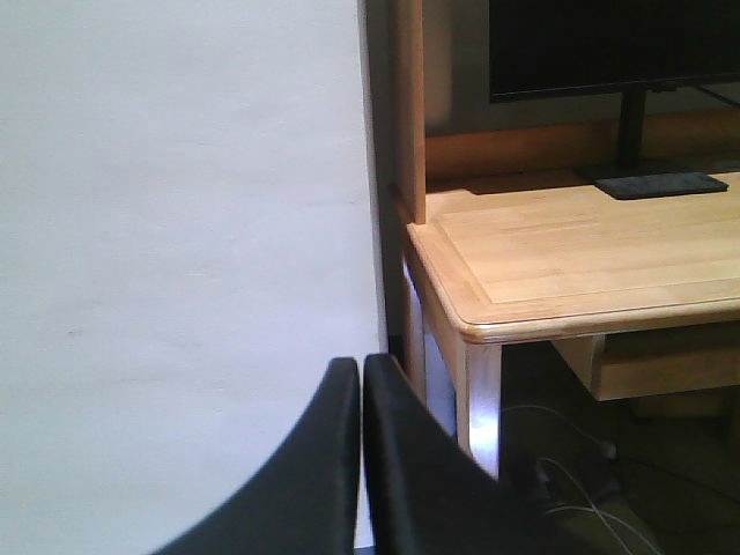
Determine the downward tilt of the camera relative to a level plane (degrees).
26°
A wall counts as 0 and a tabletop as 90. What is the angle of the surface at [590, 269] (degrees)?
90°
